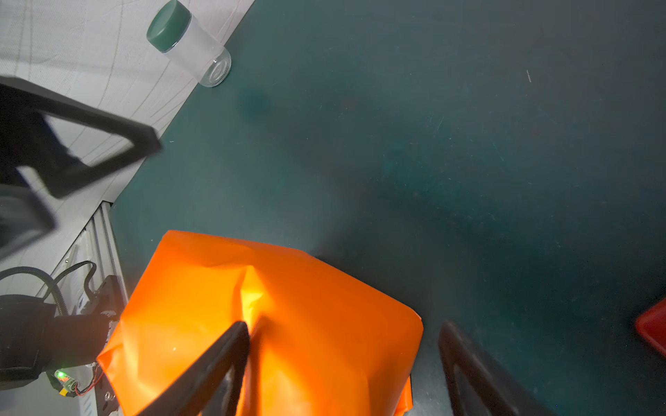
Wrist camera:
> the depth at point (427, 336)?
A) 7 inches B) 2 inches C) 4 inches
A
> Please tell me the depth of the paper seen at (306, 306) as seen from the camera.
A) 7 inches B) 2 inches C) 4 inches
C
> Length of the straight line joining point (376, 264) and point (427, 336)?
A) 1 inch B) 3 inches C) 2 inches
B
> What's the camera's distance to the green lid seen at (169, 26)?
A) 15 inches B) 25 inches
A
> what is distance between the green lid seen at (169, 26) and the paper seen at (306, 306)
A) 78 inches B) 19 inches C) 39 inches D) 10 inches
B
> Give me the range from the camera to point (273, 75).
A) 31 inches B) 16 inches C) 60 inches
B
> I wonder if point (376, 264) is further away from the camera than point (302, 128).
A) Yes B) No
B
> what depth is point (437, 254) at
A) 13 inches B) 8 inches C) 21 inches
B
